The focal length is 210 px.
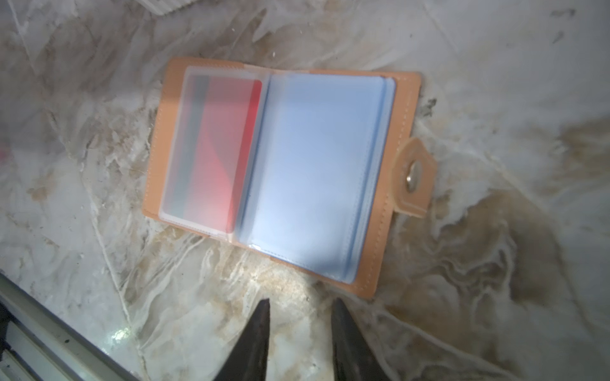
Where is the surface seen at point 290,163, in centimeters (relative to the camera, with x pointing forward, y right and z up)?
(11.7, -0.5, 1.3)

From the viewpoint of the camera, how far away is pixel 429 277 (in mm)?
98

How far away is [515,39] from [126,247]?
27.0cm

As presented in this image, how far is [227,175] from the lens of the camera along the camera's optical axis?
127mm

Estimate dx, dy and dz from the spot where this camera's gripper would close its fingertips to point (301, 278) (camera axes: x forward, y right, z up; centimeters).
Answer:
(2.5, 0.0, 0.4)

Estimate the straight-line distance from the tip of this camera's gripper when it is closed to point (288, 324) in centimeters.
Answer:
3.3

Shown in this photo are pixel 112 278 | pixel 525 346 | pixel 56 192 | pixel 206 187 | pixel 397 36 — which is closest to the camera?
pixel 525 346

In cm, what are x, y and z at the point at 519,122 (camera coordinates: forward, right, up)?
(9.0, 9.3, 2.6)

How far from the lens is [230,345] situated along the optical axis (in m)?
0.134

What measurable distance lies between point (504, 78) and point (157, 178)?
0.200 m

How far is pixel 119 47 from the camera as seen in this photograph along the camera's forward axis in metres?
0.194

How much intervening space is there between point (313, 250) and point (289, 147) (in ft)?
0.174

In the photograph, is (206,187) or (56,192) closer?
(206,187)

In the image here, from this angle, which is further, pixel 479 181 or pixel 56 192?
pixel 56 192

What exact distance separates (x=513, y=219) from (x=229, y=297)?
151 millimetres

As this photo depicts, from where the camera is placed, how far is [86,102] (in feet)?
0.682

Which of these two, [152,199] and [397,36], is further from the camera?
[152,199]

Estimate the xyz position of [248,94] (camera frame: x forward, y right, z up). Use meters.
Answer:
(0.124, -0.030, 0.052)

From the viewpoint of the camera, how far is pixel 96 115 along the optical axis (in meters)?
0.200

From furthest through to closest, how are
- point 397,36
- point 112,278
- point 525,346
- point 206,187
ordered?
point 112,278 → point 206,187 → point 397,36 → point 525,346

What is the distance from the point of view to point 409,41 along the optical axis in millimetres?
108

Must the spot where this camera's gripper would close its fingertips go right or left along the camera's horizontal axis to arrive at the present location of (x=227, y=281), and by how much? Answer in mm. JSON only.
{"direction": "left", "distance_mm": 47}

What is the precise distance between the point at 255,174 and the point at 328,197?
45 millimetres

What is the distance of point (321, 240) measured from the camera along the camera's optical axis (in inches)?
4.34

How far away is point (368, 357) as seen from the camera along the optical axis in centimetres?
6.4

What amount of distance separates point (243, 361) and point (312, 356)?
0.066 meters

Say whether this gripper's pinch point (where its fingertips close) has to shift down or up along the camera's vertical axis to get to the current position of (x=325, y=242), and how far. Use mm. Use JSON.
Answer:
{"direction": "up", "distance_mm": 25}
